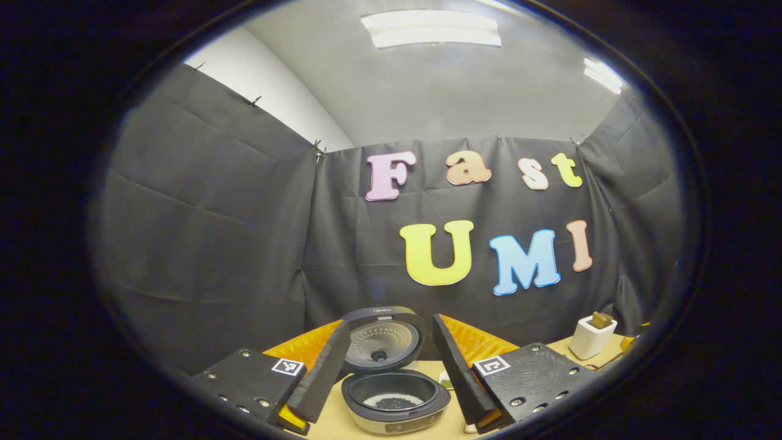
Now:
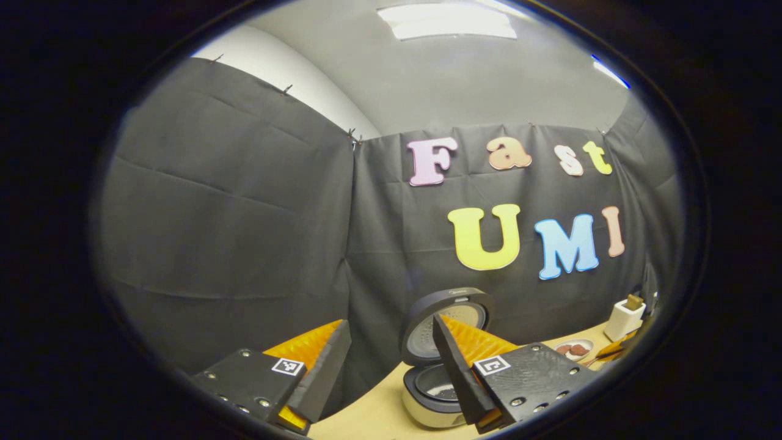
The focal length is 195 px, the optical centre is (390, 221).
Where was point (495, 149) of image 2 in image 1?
[455, 163]
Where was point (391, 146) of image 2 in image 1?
[352, 159]
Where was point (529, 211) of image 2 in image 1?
[485, 227]
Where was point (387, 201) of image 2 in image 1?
[342, 215]
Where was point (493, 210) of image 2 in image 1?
[446, 226]
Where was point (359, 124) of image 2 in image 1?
[330, 135]
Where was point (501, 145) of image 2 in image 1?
[461, 159]
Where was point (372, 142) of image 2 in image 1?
[334, 154]
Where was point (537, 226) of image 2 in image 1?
[492, 242]
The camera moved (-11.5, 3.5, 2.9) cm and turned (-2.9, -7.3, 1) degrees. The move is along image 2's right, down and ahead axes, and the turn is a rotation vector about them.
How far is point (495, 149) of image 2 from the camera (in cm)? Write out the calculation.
Same point in image 1: (455, 163)
Lens distortion: too large to triangulate
Estimated depth: about 96.2 cm
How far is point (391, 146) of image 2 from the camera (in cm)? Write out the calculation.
Same point in image 1: (352, 159)
Lens distortion: too large to triangulate
Estimated depth: about 124.1 cm
